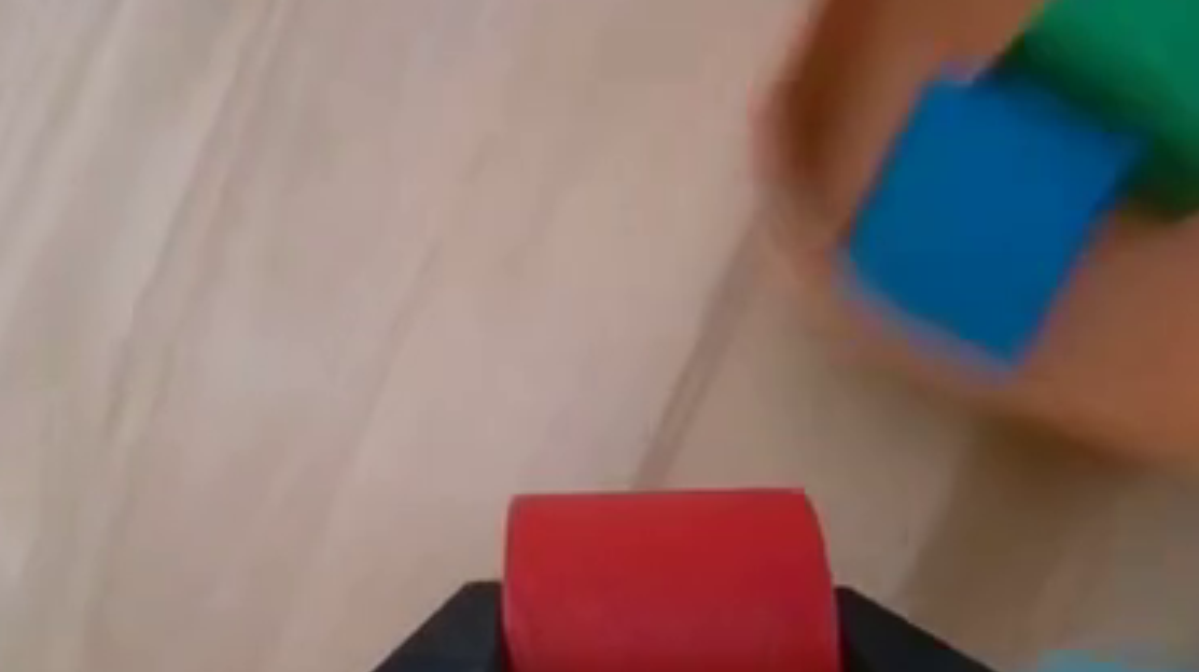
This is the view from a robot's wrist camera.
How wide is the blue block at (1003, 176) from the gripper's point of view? 3.1 cm
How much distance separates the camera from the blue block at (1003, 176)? 15.1 cm
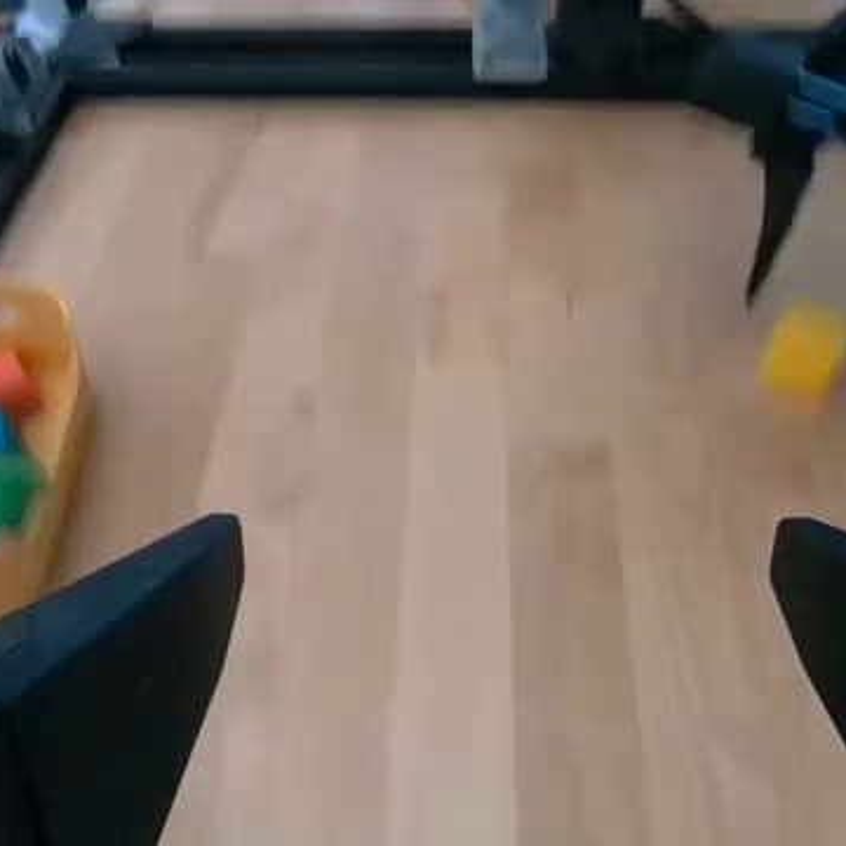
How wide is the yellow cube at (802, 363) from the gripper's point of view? 3.7 cm
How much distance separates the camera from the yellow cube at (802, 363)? 37.1 cm
